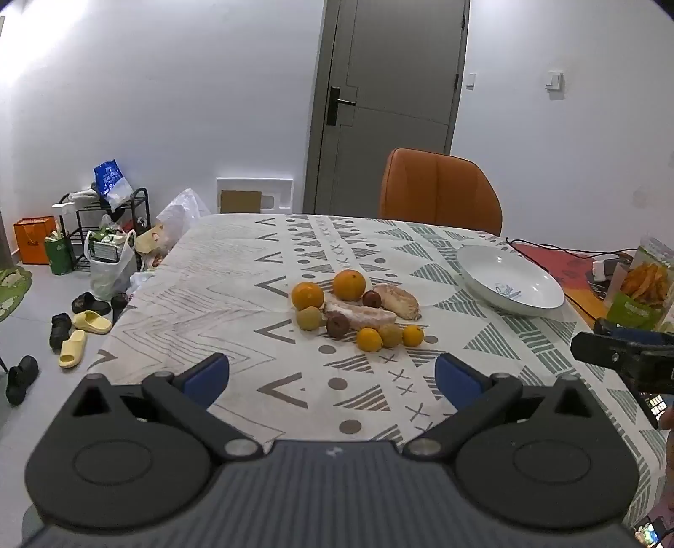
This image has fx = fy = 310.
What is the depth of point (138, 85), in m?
1.296
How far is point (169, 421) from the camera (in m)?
0.069
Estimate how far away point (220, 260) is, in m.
0.450
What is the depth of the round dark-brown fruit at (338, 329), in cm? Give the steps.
Real span ~ 2.8 cm
Edge pixels: (338, 312), (338, 339)
Span in the image = 339 - 312 = 27 px
Distance from the camera = focal length * real span / span in the image = 310 * 2.8 / 27 = 32.1 cm
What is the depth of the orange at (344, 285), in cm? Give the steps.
Real span ~ 4.2 cm
Edge pixels: (332, 285), (365, 285)
Span in the image = 365 - 332 = 33 px
Distance from the camera = focal length * real span / span in the image = 310 * 4.2 / 33 = 39.5 cm
